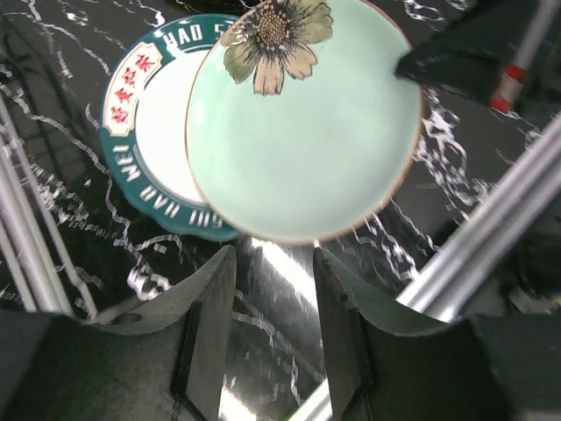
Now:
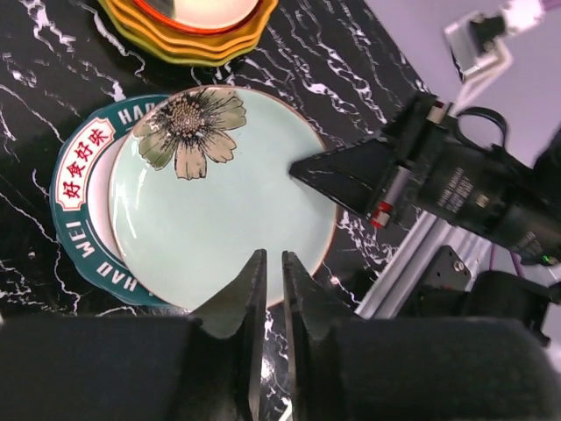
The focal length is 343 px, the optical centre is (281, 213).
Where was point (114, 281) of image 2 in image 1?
[156, 206]
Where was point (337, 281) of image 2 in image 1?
[410, 223]
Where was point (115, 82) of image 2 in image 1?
[157, 11]
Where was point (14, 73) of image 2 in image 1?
[68, 13]
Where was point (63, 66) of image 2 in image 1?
[110, 1]
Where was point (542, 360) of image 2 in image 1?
on the gripper
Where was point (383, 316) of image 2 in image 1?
[473, 267]
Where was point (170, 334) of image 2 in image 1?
on the gripper
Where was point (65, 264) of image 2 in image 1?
[116, 193]
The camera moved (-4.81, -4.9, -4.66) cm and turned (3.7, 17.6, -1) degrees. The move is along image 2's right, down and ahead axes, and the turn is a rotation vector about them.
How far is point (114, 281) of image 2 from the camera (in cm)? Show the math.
Match in image 1: (156, 206)
Lens distortion: small
With the camera's turn undone = (156, 206) rotated by (-3.7, -17.6, 1) degrees = (16, 225)
Parallax in x = 16 − 114 = -98 px
Pixels from centre = 16 − 281 = -265 px
Depth = (focal length × move right − pixels from centre × move ahead) ÷ parallax = (343 × (-4.81) − (-265) × (-4.66)) ÷ (-98) = (-1649.83 − 1234.9) ÷ (-98) = -2884.73 ÷ (-98) = 29.4 cm
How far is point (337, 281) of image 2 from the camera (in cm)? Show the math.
Match in image 1: (410, 223)
Lens distortion: small
With the camera's turn undone = (410, 223) rotated by (-3.7, -17.6, 1) degrees = (299, 245)
Parallax in x = 299 − 337 = -38 px
Pixels from centre = 299 − 281 = 18 px
Depth = (focal length × move right − pixels from centre × move ahead) ÷ parallax = (343 × (-4.81) − 18 × (-4.66)) ÷ (-38) = (-1649.83 − (-83.88)) ÷ (-38) = -1565.95 ÷ (-38) = 41.2 cm
